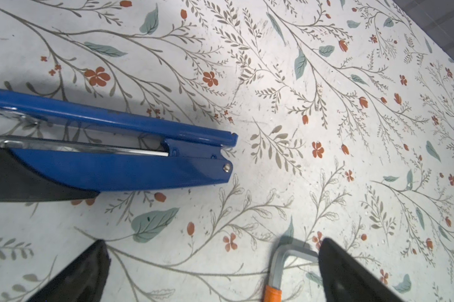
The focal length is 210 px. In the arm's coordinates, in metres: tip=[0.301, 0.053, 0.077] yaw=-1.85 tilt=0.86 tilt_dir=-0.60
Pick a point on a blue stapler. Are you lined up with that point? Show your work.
Blue stapler: at (18, 169)
Spot straight below the gripper: (179, 236)
Offset right in the picture: about -0.089 m
Offset up in the picture: about 0.035 m
Picture right, in the arm's axes = (cos(yaw), sin(yaw)) = (cos(-1.85), sin(-1.85)) = (-0.276, -0.961)
Picture up, in the arm's axes = (-sin(yaw), cos(yaw)) = (0.961, -0.276)
Move = offset right * picture right + offset up * picture up = -0.089 * (-0.276, -0.961) + 0.035 * (0.961, -0.276) = (0.058, 0.076) m
Target = tip + move = (0.301, 0.053) + (0.058, 0.076) = (0.359, 0.129) m
Distance to move = sqrt(0.058^2 + 0.076^2) = 0.096 m
Lined up (within 0.02 m)? 0.096 >= 0.02, so no
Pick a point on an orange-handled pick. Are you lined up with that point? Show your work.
Orange-handled pick: at (289, 250)
Spot straight below the gripper: (179, 236)
Offset right in the picture: about 0.093 m
Offset up in the picture: about -0.013 m
Picture right, in the arm's axes = (cos(yaw), sin(yaw)) = (cos(-1.85), sin(-1.85)) = (-0.276, -0.961)
Picture up, in the arm's axes = (-sin(yaw), cos(yaw)) = (0.961, -0.276)
Move = offset right * picture right + offset up * picture up = 0.093 * (-0.276, -0.961) + (-0.013) * (0.961, -0.276) = (-0.038, -0.086) m
Target = tip + move = (0.301, 0.053) + (-0.038, -0.086) = (0.263, -0.033) m
Distance to move = sqrt((-0.038)^2 + (-0.086)^2) = 0.094 m
Lined up (within 0.02 m)? 0.094 >= 0.02, so no
